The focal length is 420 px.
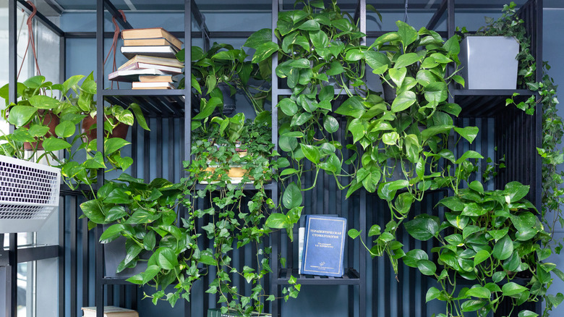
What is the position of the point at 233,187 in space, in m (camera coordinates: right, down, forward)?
(-0.19, 0.11, 1.64)

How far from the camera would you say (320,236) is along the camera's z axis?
1.72 m

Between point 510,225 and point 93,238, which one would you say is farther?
point 93,238

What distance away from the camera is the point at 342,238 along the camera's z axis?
5.66 feet

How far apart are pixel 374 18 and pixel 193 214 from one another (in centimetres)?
143

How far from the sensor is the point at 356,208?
220cm

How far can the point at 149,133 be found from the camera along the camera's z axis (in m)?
2.24

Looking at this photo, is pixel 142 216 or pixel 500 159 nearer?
pixel 142 216

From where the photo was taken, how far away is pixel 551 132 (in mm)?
1733

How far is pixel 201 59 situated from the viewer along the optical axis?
1925 mm

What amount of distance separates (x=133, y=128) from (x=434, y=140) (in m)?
1.49

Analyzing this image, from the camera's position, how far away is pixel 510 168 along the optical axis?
198 cm

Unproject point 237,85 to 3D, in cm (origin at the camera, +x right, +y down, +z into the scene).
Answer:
(-22, -36, 210)

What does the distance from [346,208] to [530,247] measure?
0.85m

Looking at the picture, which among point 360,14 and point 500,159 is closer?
point 360,14

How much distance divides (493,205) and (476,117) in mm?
723

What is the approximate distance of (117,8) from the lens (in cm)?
226

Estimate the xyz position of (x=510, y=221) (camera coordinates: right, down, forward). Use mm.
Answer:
(905, 250, 1675)

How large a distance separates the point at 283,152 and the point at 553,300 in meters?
1.31

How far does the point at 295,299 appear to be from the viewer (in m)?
2.19

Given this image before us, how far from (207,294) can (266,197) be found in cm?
76
